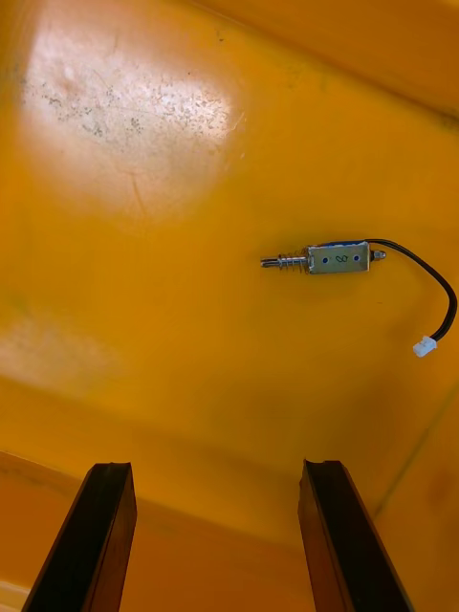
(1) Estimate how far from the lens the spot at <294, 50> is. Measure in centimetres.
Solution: 17.3 centimetres
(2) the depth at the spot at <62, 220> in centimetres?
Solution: 19.5 centimetres
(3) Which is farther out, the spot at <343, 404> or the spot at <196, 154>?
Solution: the spot at <343, 404>
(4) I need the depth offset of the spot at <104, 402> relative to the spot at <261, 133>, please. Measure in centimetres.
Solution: 3.9 centimetres
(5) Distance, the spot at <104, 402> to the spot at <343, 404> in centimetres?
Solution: 14.1 centimetres
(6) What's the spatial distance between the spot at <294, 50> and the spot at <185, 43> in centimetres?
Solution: 5.1 centimetres
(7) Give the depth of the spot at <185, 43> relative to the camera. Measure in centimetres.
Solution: 17.3 centimetres
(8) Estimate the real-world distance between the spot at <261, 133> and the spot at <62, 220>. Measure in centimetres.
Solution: 11.0 centimetres
